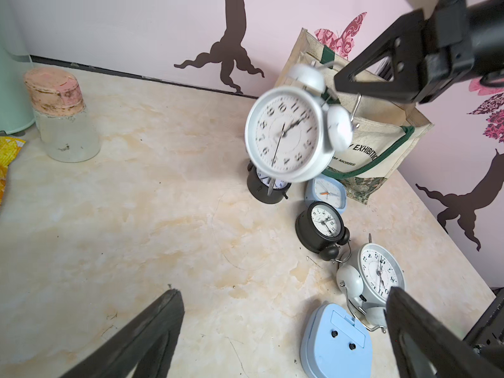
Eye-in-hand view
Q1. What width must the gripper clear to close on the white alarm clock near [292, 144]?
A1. Around 11.2 centimetres

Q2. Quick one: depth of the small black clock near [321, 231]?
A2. Around 40.0 centimetres

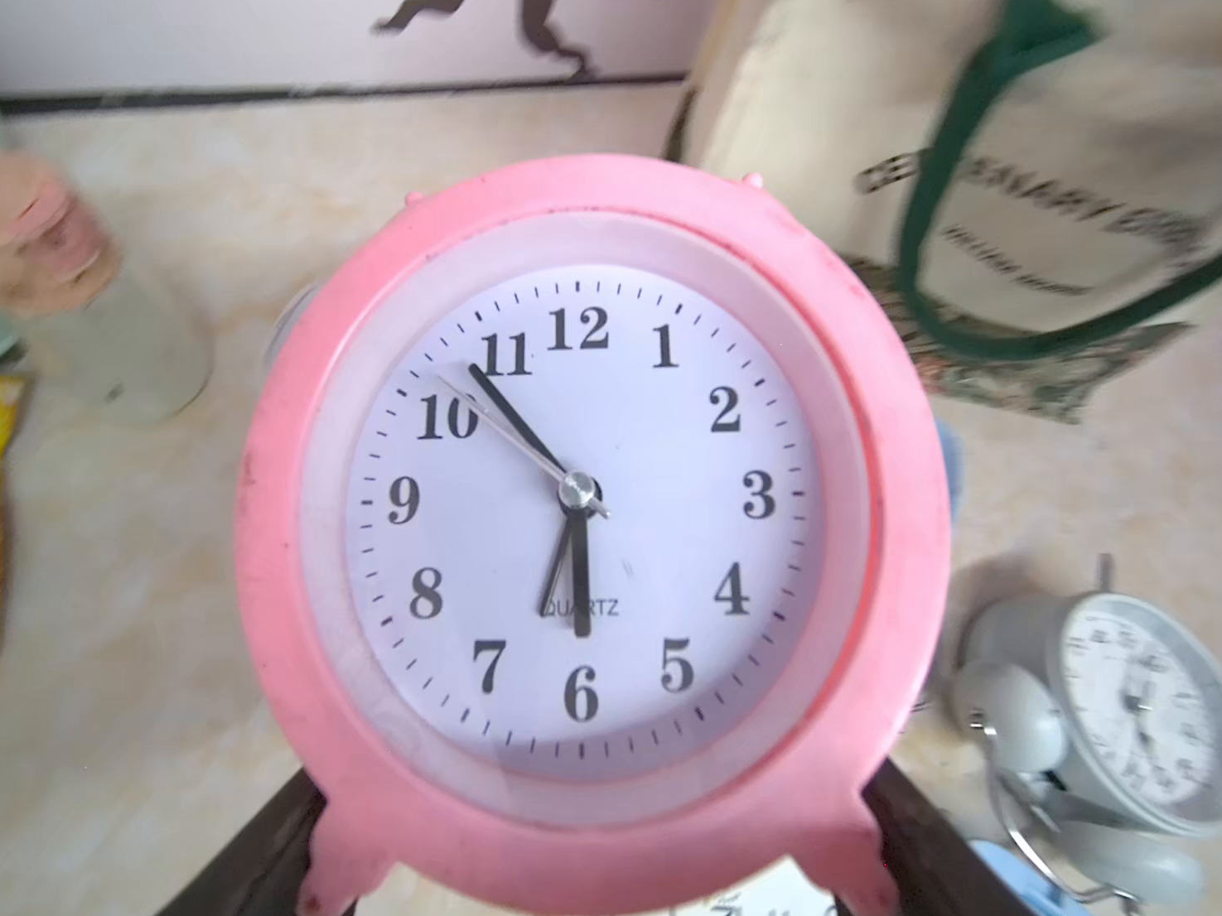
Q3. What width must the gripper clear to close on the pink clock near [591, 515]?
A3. Around 10.4 centimetres

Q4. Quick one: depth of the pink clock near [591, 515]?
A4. Around 8.9 centimetres

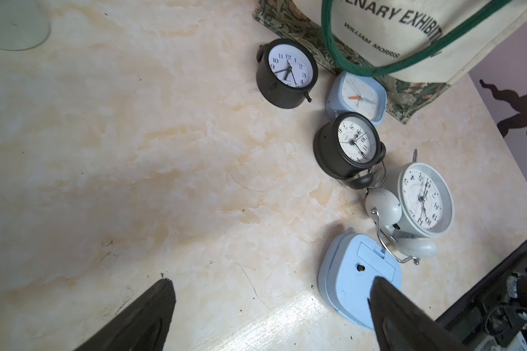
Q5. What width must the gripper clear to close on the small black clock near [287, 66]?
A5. Around 9.1 centimetres

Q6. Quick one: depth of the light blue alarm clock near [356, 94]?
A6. Around 33.8 centimetres

